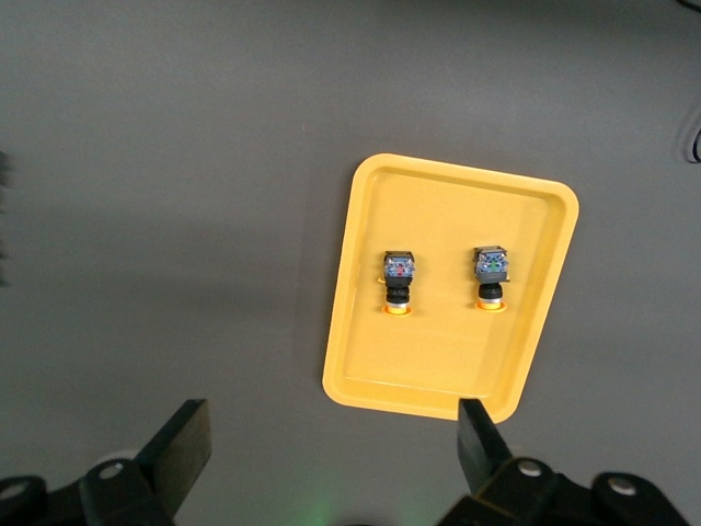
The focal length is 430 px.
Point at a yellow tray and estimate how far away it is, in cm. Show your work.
Position in the image: (451, 351)
Opposite edges: (338, 274), (547, 309)
Span in pixels = sqrt((547 - 338)**2 + (309 - 274)**2) = 212 px
Real span ~ 26.5 cm
Distance from the camera = focal length * real span / span in pixels = 430 * 26.5 / 212 = 53.8 cm
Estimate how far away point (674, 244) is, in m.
0.529
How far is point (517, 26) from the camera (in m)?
0.457
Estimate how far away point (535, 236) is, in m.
0.527
